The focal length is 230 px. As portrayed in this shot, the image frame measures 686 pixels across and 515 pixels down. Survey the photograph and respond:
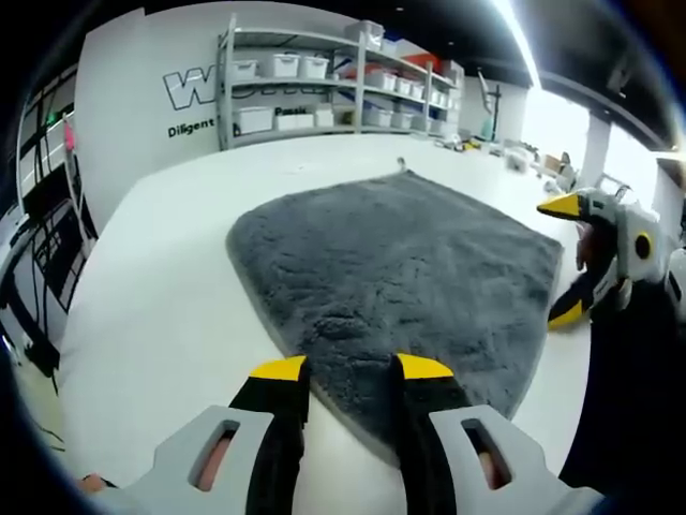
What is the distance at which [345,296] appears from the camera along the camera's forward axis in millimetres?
160

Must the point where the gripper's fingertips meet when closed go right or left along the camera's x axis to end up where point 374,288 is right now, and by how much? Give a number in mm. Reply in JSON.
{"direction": "right", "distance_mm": 23}

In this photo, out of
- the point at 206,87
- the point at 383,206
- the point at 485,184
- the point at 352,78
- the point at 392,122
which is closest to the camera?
the point at 383,206

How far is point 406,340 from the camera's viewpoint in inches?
5.19

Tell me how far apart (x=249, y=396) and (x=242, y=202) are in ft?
1.066

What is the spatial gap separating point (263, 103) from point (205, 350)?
9.419 ft

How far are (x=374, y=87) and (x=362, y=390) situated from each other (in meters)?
3.120

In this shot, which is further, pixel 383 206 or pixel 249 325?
pixel 383 206

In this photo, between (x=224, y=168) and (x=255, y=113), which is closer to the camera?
(x=224, y=168)

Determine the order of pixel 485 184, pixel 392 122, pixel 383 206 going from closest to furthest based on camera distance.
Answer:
pixel 383 206 < pixel 485 184 < pixel 392 122

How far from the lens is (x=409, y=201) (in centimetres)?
31.4

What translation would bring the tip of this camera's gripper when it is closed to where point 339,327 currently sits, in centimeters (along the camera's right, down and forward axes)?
(-0.2, -0.5, 1.4)

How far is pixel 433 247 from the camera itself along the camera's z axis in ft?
0.714

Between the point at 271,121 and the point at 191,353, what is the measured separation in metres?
2.502

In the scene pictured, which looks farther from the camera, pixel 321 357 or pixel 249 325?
pixel 249 325

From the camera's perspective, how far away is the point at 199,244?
0.234 meters

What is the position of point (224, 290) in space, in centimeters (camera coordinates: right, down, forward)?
(-10.8, 3.0, 17.7)

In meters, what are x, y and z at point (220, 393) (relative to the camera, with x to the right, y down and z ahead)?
(-0.078, 0.085, 0.105)

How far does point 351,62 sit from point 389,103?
46.27 inches

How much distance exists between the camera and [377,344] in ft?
0.423

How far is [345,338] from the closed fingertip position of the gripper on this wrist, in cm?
0.8

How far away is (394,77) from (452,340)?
136.98 inches

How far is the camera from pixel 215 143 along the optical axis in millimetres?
2017

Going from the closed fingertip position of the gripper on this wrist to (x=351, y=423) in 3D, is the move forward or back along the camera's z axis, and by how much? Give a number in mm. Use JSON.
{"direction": "back", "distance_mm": 27}

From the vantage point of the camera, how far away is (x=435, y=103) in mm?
3177

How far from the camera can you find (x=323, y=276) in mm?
177

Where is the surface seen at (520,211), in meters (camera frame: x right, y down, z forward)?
(0.376, -0.095, 0.380)
